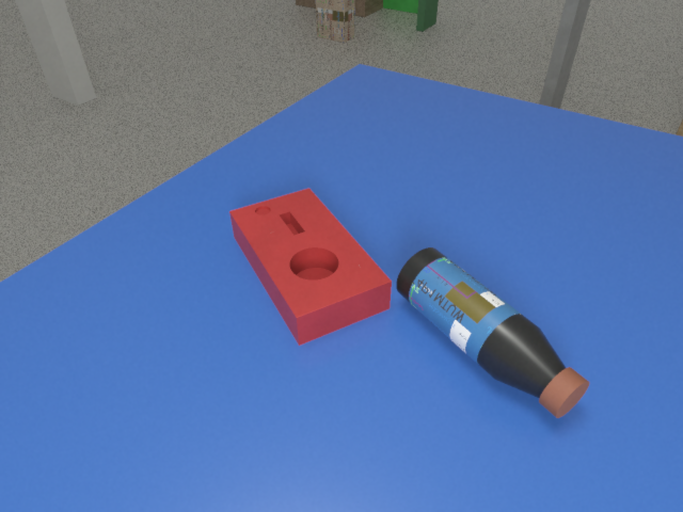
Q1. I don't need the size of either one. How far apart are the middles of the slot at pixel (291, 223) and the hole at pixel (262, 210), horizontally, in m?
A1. 0.033 m.

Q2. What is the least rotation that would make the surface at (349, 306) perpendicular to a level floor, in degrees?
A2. 0°.

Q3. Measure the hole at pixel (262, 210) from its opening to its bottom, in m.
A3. 0.003 m.

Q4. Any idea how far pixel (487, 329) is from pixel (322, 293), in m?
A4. 0.119 m.

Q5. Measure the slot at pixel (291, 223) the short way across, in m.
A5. 0.011 m.

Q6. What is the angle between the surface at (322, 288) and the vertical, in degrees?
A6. 90°.

